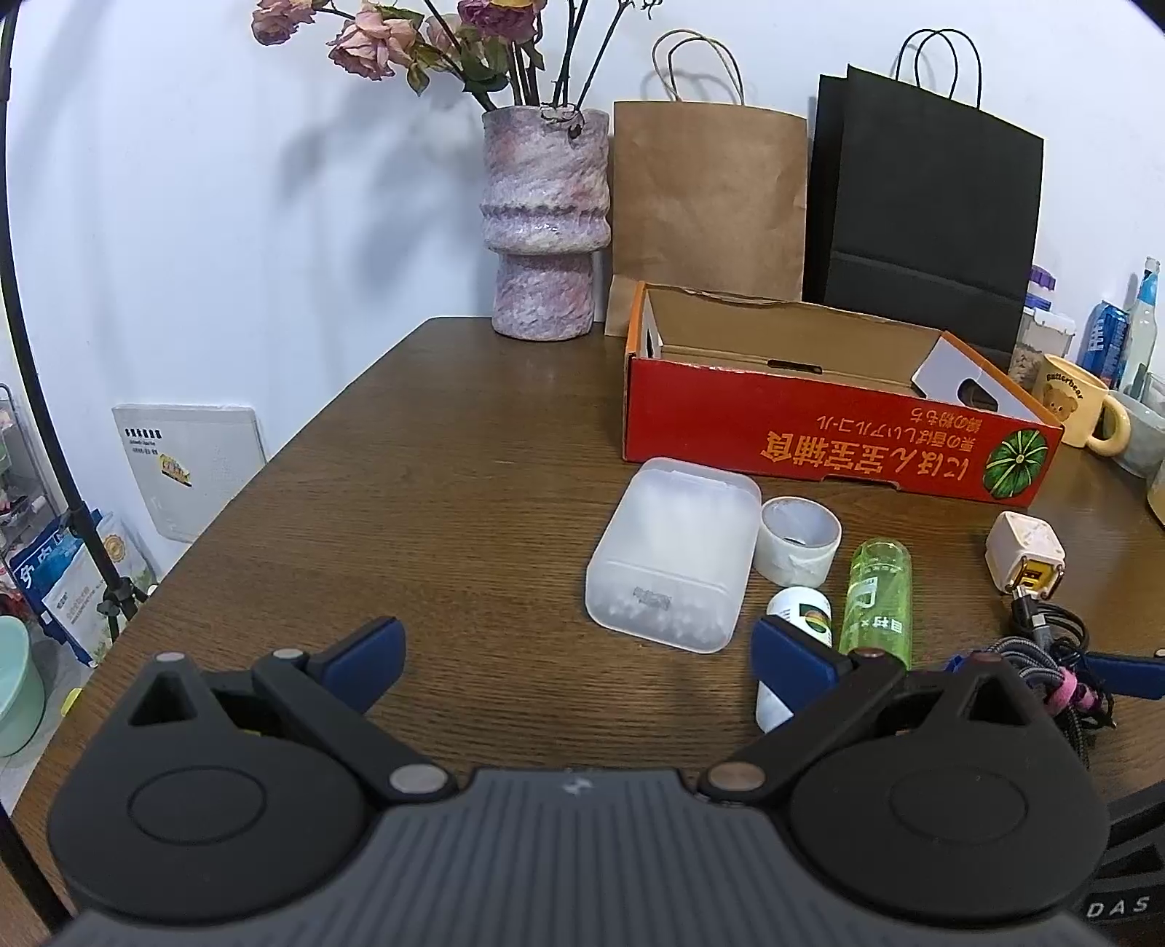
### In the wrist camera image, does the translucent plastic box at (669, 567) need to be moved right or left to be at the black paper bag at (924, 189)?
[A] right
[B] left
A

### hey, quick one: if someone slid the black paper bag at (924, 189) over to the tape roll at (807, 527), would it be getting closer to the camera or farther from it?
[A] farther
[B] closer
B

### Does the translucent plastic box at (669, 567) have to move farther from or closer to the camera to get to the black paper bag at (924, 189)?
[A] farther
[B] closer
A

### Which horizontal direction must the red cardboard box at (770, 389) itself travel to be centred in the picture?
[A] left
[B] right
A

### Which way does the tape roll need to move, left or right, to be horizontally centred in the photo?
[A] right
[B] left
B

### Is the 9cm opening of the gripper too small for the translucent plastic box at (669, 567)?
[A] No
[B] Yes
A

